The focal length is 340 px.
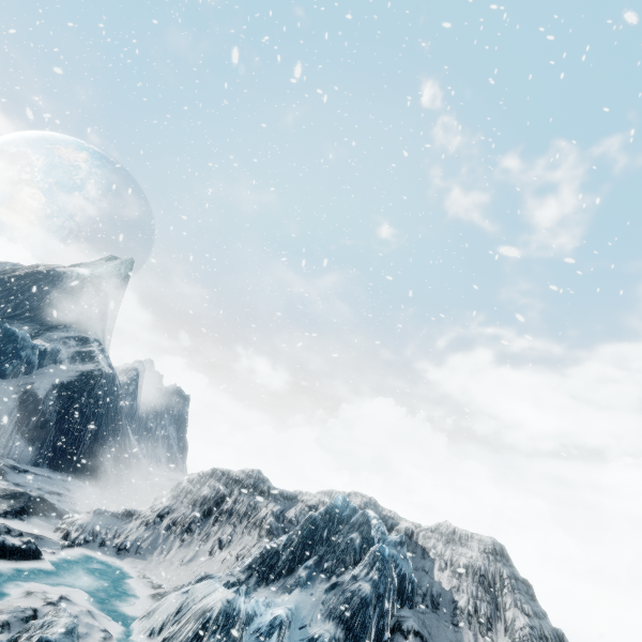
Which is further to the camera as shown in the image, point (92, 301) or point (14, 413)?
point (92, 301)

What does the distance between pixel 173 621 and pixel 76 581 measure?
4673 millimetres

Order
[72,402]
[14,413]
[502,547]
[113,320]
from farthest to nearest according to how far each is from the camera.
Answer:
[113,320], [72,402], [14,413], [502,547]

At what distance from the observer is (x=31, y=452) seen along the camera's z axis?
92.0ft

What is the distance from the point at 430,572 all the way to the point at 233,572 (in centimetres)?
827

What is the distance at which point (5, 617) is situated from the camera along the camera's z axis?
6.98m

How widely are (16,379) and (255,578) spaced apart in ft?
107

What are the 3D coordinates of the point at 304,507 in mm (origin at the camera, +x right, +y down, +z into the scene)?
(-950, 10353, 19068)

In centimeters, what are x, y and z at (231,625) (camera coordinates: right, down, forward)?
(-235, 795, 897)

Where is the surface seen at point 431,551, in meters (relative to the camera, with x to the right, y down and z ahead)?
(5.06, 10.59, 15.92)

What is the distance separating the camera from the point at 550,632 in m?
12.4

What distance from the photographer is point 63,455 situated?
30.4 m

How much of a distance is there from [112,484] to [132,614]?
90.8 ft

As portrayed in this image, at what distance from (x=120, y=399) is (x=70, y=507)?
72.4 feet

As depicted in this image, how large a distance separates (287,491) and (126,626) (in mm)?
11258

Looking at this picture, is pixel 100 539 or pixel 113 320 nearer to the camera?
pixel 100 539

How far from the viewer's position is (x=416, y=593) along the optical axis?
13398 millimetres

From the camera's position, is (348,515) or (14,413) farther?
(14,413)

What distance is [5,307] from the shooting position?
4376 cm

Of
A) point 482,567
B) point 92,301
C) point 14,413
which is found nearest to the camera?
point 482,567

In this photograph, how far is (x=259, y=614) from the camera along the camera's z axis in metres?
10.3

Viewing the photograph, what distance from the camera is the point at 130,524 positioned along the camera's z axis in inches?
632

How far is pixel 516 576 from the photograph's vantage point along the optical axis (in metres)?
14.3
